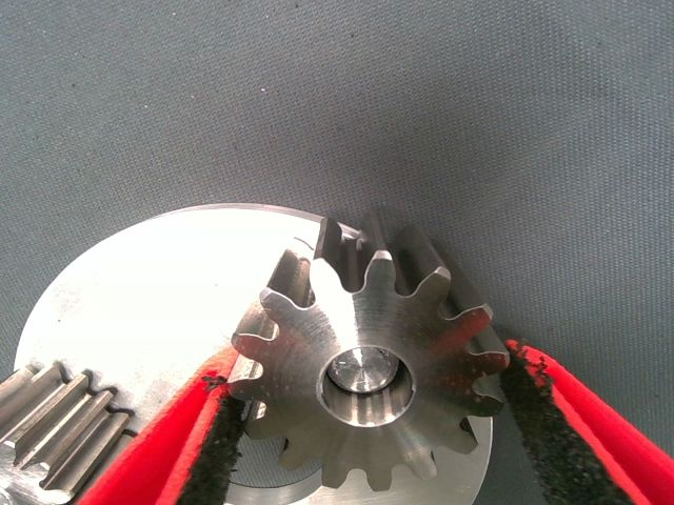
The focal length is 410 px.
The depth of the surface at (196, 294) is 0.105 m.
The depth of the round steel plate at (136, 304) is 0.107 m.
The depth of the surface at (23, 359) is 0.114 m.
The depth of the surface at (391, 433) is 0.077 m.
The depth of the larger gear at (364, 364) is 0.078 m.
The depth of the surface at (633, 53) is 0.089 m.
